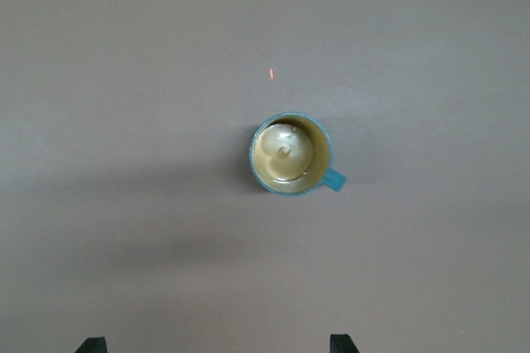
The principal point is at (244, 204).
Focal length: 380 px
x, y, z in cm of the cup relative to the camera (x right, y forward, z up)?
5.7, 46.3, 7.3
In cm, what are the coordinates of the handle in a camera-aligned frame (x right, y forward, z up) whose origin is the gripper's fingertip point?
11.5, 27.5, 8.9
